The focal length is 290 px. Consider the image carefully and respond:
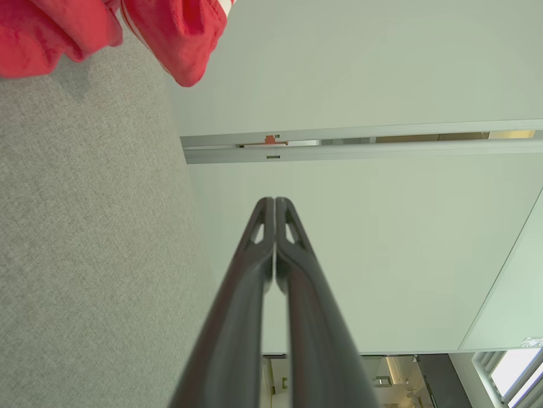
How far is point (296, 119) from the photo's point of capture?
69.7cm

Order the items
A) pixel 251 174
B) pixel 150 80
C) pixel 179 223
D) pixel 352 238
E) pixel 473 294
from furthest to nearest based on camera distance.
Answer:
1. pixel 473 294
2. pixel 352 238
3. pixel 251 174
4. pixel 179 223
5. pixel 150 80

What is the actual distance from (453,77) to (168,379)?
0.779 meters

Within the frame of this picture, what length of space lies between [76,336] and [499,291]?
1.259m

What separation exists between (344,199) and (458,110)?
13.70 inches

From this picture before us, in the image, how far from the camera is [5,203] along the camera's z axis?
0.481 feet

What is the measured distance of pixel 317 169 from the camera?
770mm

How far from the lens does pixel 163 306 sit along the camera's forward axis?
32.6 cm

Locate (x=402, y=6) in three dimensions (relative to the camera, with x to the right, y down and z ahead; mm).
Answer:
(266, -400, 558)

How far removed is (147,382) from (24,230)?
209 millimetres

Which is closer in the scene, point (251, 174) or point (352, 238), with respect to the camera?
point (251, 174)

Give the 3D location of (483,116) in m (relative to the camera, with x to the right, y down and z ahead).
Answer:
(0.511, -0.210, 0.682)

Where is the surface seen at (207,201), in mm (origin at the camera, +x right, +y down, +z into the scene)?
(-186, -7, 840)

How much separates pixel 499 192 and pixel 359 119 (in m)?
0.465

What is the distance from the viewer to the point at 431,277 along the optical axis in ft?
3.251

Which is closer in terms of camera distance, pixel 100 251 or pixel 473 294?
pixel 100 251

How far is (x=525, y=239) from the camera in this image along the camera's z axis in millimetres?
883

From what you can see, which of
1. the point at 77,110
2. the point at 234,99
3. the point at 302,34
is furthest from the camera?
the point at 234,99

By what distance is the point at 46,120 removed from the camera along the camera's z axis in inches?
6.75

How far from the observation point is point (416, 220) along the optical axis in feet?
2.827

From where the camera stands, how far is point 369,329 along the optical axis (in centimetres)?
116.6

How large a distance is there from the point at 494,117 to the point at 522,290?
27.23 inches
